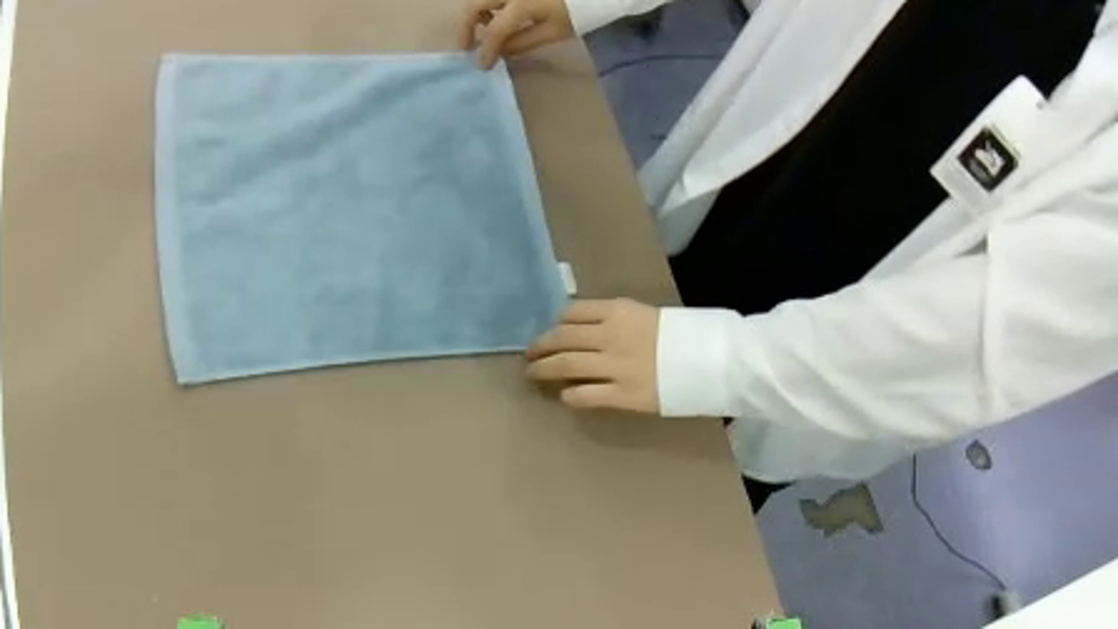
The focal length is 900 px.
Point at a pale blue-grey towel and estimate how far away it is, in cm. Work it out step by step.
Pixel: (353, 220)
Opposite edges: (158, 222), (535, 183)
Size in the image = √((535 - 158)² + (222 - 183)²) = 379 px
True size ≈ 34.5 cm
Distance from the camera = focal length × true size / size in the image = 900 × 34.5 / 379 = 81.9 cm
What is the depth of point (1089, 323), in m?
0.479
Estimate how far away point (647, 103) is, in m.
2.152
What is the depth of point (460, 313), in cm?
76.0
